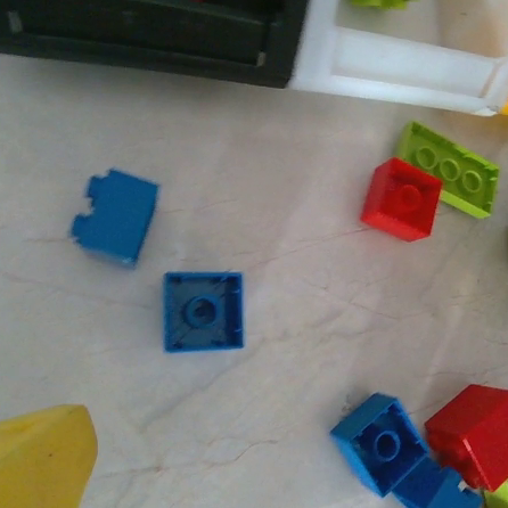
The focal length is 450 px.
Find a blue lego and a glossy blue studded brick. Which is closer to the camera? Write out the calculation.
Blue lego: at (123, 199), depth ≈ 16.6 cm
Glossy blue studded brick: at (379, 442), depth ≈ 20.8 cm
Compare the depths: 16.6 < 20.8
Closer: blue lego
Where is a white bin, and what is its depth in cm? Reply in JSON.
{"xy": [455, 51], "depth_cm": 21.8}
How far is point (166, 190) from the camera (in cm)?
20.2
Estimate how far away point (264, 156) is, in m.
0.222
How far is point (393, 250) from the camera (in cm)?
24.3
